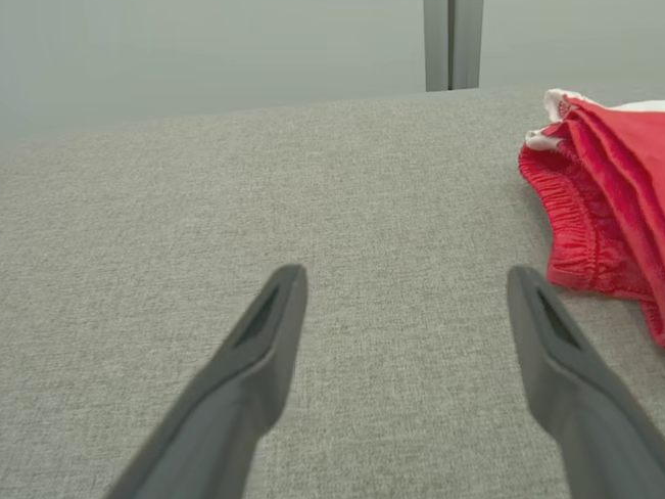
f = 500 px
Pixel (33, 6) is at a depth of 62.5 centimeters.
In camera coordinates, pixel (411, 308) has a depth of 20.7 centimeters.
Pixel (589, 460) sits 6.5 centimeters from the camera.
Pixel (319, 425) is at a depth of 17.5 centimeters.
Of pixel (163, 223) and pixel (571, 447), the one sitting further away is pixel (163, 223).
